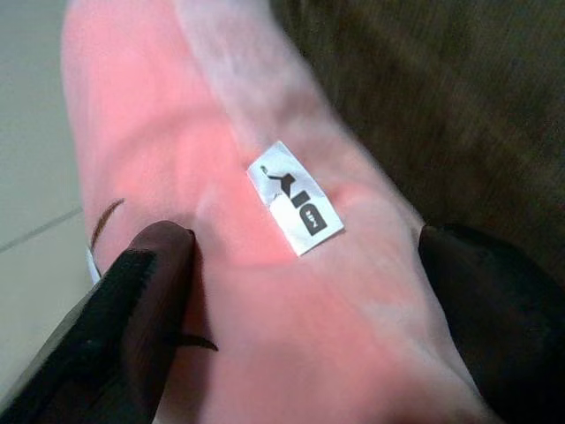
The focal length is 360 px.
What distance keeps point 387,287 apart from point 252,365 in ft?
0.114

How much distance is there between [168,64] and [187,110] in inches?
0.93

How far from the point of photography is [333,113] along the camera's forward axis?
0.400 feet

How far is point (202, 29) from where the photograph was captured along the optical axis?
130 millimetres

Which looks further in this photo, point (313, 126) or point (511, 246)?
point (313, 126)

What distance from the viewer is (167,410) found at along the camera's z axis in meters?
0.083

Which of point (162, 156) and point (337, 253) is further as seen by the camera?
point (162, 156)

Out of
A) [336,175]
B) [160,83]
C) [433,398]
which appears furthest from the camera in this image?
[160,83]

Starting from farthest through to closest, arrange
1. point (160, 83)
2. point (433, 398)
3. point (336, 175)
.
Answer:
point (160, 83) > point (336, 175) > point (433, 398)

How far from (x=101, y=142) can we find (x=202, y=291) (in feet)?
0.233

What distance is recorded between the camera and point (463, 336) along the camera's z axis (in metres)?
0.075

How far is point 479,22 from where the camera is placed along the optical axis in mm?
82

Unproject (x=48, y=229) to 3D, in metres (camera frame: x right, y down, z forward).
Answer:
(-0.324, 0.027, 0.492)

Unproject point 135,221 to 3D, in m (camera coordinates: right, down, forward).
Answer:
(-0.046, 0.004, 0.112)

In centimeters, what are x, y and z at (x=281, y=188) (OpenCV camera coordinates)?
(-0.1, -0.6, 9.9)

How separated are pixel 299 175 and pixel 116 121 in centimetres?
7.0

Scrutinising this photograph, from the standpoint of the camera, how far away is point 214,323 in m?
0.085

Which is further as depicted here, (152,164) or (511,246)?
(152,164)

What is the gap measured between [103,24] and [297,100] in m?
0.086

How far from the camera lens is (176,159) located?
0.367 feet

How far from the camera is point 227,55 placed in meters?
0.126

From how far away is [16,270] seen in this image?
18.60 inches

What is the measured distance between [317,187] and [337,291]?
0.091 ft
